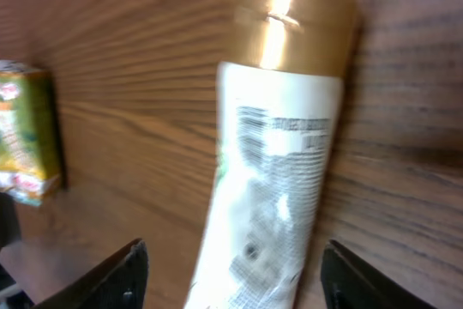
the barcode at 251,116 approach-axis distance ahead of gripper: 2.4 centimeters
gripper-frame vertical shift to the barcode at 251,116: up by 4.2 centimeters
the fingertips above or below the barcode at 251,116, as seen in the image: below
